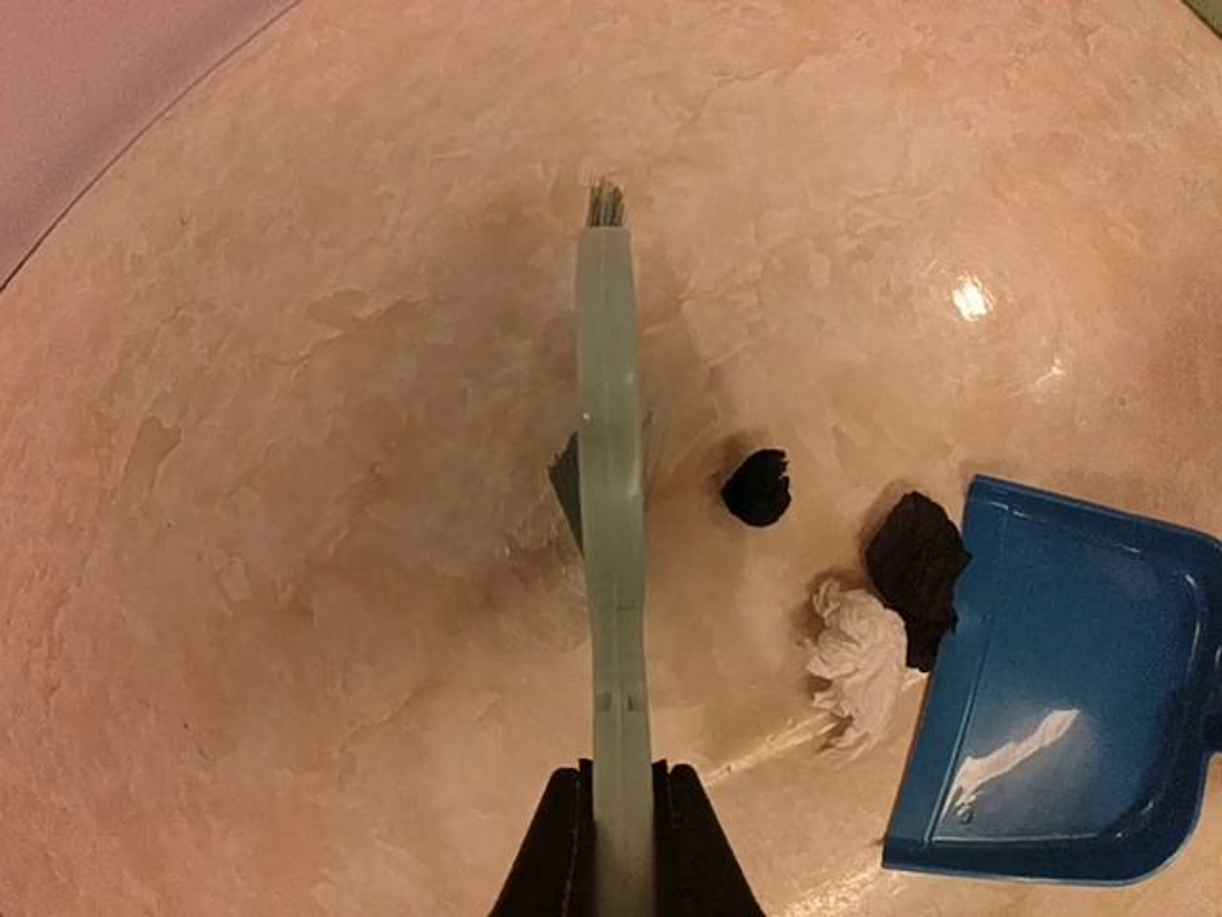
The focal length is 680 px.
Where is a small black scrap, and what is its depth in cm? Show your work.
Location: (757, 497)
Opposite edges: (735, 516), (785, 466)
Apparent span = sqrt((785 - 735)^2 + (516 - 466)^2) = 71 px
Real span ≈ 2.1 cm
Depth = focal length * real span / apparent span = 680 * 2.1 / 71 = 20.1 cm
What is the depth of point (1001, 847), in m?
0.17
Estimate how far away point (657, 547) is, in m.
0.21
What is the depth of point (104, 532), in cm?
24.9
